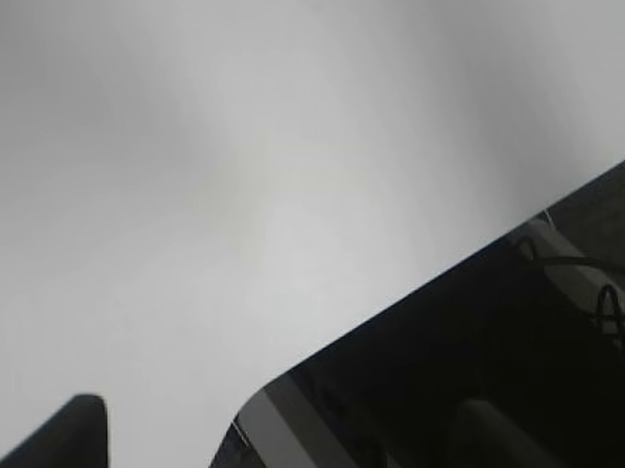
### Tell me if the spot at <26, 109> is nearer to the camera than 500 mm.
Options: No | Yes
Yes

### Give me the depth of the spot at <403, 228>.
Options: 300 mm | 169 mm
300 mm

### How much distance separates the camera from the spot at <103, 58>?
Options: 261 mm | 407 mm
261 mm

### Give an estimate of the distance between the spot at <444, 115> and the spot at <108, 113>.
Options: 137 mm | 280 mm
137 mm

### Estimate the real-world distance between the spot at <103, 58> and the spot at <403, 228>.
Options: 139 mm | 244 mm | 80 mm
139 mm

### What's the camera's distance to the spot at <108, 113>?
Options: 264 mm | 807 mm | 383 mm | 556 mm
264 mm

